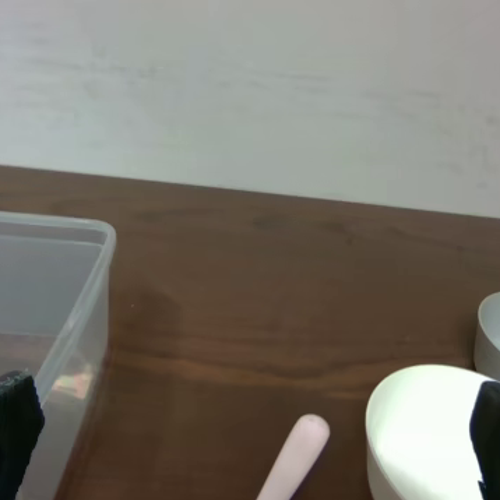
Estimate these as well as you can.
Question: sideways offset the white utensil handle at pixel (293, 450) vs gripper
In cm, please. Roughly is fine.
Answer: 3 to the right

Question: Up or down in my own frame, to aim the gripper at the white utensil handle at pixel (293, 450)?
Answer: down

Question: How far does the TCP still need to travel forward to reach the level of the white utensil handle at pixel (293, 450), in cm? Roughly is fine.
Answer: 13

